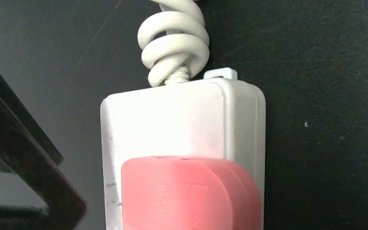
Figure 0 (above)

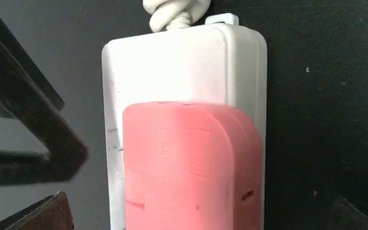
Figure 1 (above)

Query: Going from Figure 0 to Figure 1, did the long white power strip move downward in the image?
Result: No
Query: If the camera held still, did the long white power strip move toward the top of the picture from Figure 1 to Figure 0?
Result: No
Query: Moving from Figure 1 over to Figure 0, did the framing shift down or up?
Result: Up
